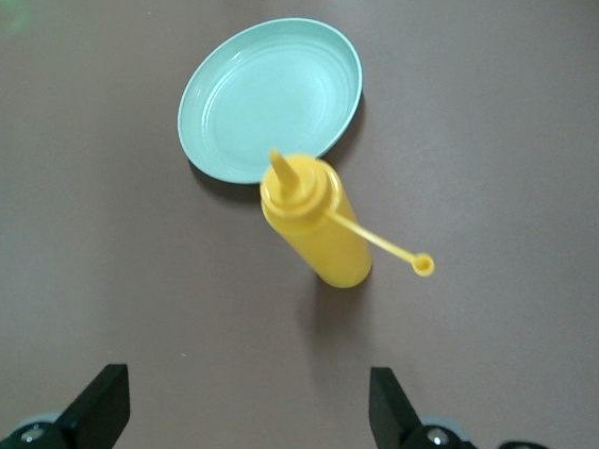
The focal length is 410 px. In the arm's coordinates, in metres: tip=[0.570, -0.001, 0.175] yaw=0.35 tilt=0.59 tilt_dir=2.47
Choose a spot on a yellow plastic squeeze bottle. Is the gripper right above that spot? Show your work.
Yellow plastic squeeze bottle: pixel (302, 189)
Where the gripper would land: (339, 381)
Error right in the picture ≈ 0.016 m, ignoring height (the point only appears left of the landing spot because of the viewpoint)
Error up in the picture ≈ 0.091 m
Picture right, in the arm's axes = (cos(yaw), sin(yaw)) = (cos(0.35), sin(0.35)) = (0.939, 0.343)
Picture up, in the arm's axes = (-sin(yaw), cos(yaw)) = (-0.343, 0.939)
Move = error right × picture right + error up × picture up = 0.016 × (0.939, 0.343) + 0.091 × (-0.343, 0.939) = (-0.016, 0.091) m
New position = tip + move = (0.570, -0.001) + (-0.016, 0.091) = (0.554, 0.090) m
Distance to move = √((-0.016)² + 0.091²) = 0.092 m
Lined up (within 0.02 m)? 0.092 ≥ 0.02, so no
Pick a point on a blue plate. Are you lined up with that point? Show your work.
Blue plate: pixel (279, 86)
Where the gripper would land: (339, 381)
Error right in the picture ≈ -0.045 m
Error up in the picture ≈ 0.296 m
Picture right, in the arm's axes = (cos(yaw), sin(yaw)) = (cos(0.35), sin(0.35)) = (0.939, 0.343)
Picture up, in the arm's axes = (-sin(yaw), cos(yaw)) = (-0.343, 0.939)
Move = error right × picture right + error up × picture up = -0.045 × (0.939, 0.343) + 0.296 × (-0.343, 0.939) = (-0.144, 0.263) m
New position = tip + move = (0.570, -0.001) + (-0.144, 0.263) = (0.426, 0.262) m
Distance to move = √((-0.144)² + 0.263²) = 0.300 m
Lined up (within 0.02 m)? 0.300 ≥ 0.02, so no
